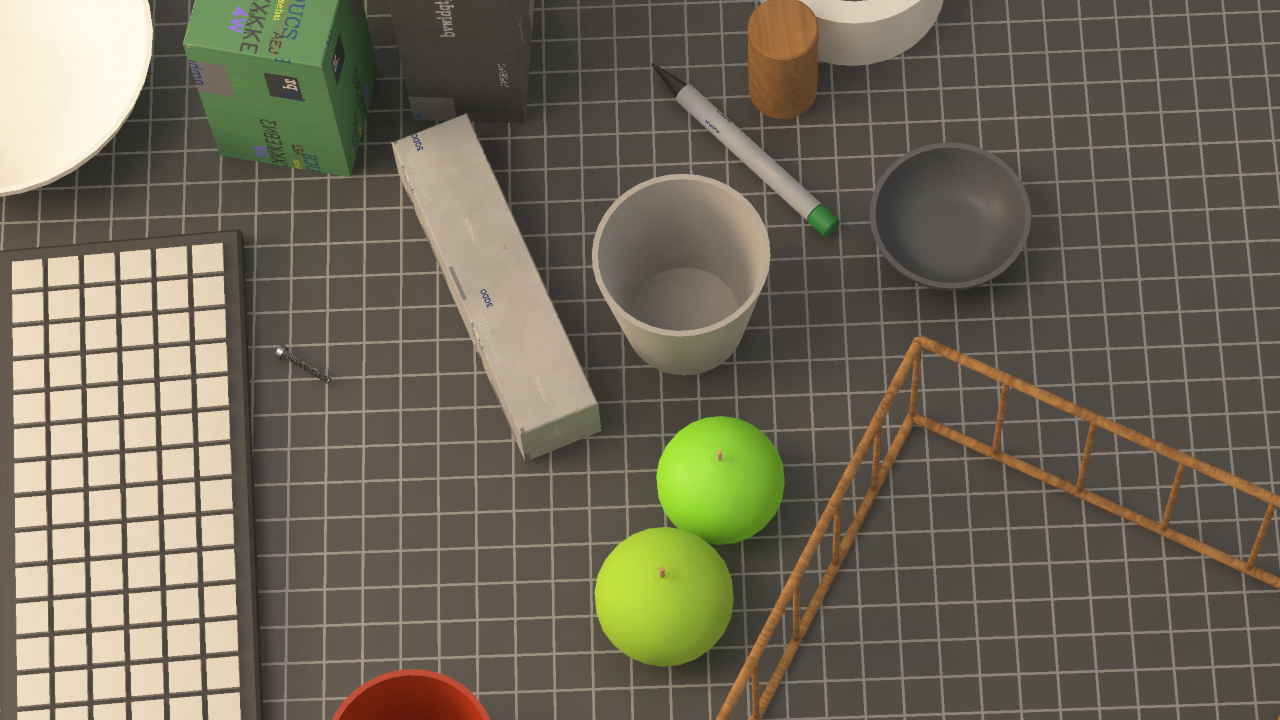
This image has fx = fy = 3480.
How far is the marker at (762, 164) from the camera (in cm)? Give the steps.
Physical size: about 13.8 cm
Edge pixels: (652, 64), (834, 230)
Apparent size = sqrt((834 - 652)^2 + (230 - 64)^2) = 246 px
Distance = focal length * physical size / apparent size = 3480 * 13.8 / 246 = 195.2 cm
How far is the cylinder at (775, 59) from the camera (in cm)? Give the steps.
Physical size: about 3.6 cm
Edge pixels: (748, 59), (817, 59)
Apparent size = 817 - 748 = 69 px
Distance = focal length * physical size / apparent size = 3480 * 3.6 / 69 = 181.6 cm
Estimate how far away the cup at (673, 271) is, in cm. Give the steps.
Physical size: about 9.7 cm
Edge pixels: (639, 355), (712, 179)
Apparent size = sqrt((712 - 639)^2 + (355 - 179)^2) = 191 px
Distance = focal length * physical size / apparent size = 3480 * 9.7 / 191 = 176.7 cm
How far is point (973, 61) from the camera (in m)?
1.87
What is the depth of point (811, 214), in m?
1.83
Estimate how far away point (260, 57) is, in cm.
174.6
